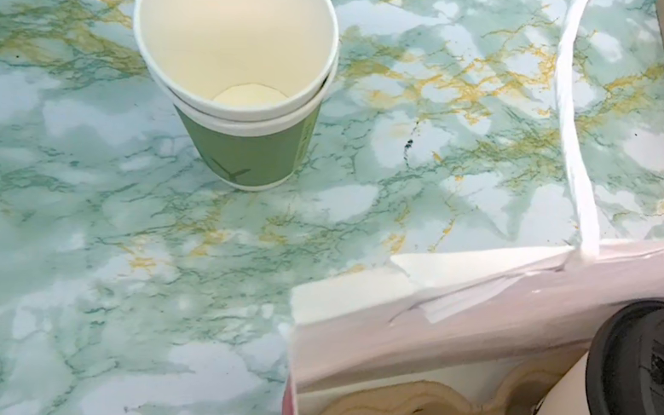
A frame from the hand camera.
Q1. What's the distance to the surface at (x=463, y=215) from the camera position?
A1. It's roughly 411 mm from the lens.

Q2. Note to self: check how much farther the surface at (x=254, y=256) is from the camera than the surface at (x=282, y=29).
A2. 52 mm more distance.

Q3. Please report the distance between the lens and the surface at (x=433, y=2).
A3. I'd say 477 mm.

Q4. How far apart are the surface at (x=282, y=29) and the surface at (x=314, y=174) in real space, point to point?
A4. It comes to 105 mm.

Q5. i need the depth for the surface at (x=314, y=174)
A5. Maybe 412 mm.

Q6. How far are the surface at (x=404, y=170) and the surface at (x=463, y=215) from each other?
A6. That's roughly 53 mm.

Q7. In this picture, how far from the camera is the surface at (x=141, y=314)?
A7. Maybe 372 mm.

